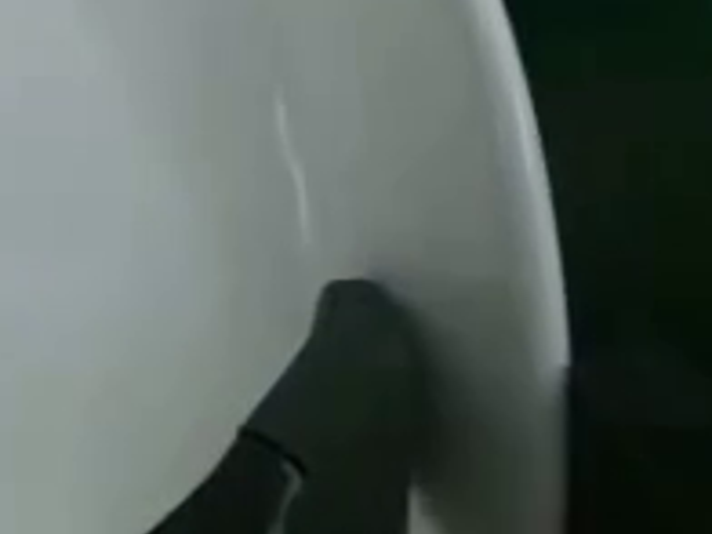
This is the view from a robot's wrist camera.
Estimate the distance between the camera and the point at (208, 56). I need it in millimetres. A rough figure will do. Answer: Roughly 116 millimetres.
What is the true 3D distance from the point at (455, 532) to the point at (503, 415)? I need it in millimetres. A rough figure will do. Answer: roughly 13 millimetres
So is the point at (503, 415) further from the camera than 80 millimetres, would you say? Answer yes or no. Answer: Yes
